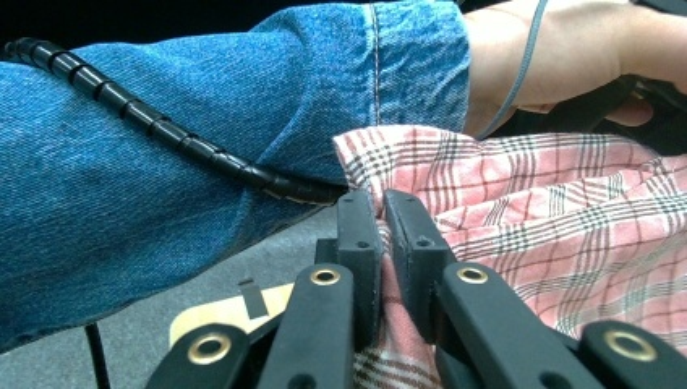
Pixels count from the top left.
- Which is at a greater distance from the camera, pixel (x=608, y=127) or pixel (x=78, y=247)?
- pixel (x=608, y=127)
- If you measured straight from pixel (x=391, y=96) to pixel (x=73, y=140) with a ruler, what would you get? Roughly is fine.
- 119 millimeters
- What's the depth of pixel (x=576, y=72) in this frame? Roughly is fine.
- 144 millimeters
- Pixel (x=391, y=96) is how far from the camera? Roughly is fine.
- 149 millimeters
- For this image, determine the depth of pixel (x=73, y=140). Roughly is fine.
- 121 millimeters
